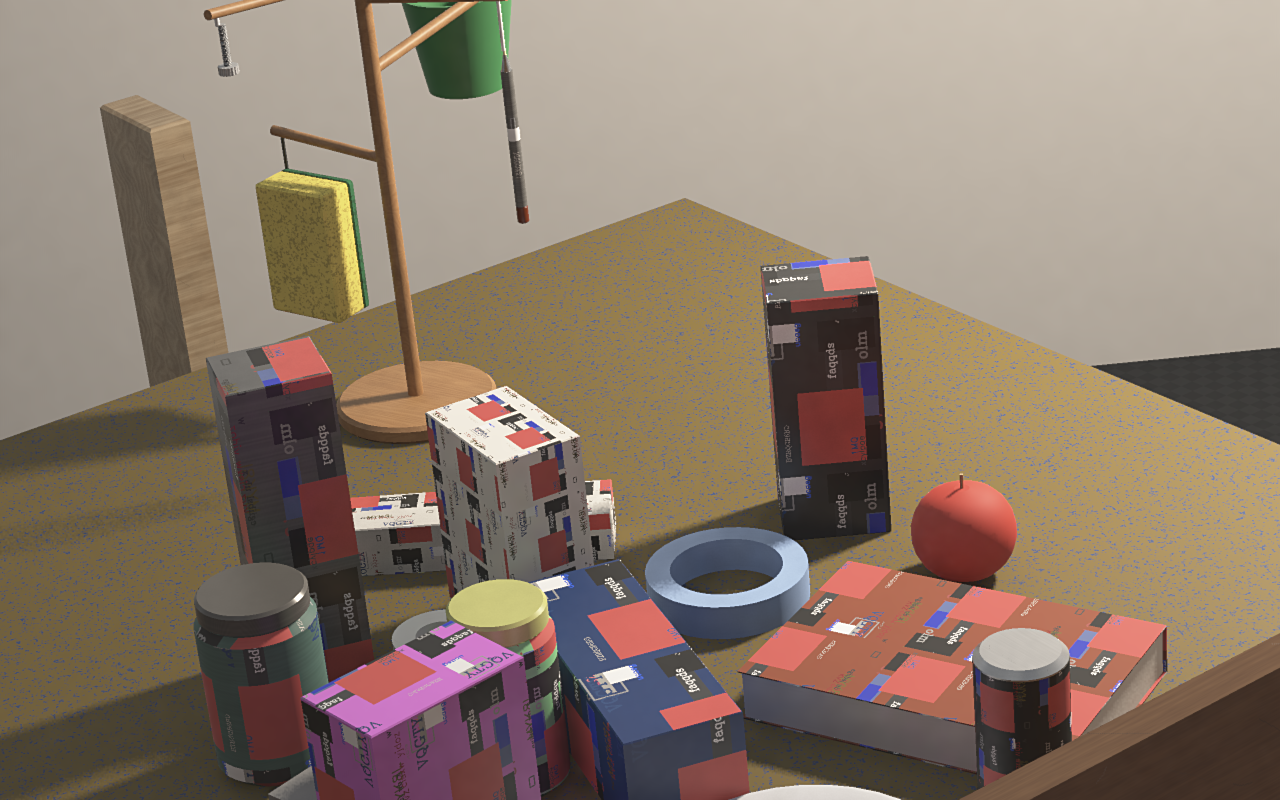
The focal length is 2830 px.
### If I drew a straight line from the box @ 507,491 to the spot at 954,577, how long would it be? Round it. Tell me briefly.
~0.3 meters

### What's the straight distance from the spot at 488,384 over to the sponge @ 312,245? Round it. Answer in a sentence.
That's roughly 0.2 meters.

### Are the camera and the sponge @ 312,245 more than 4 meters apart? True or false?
False.

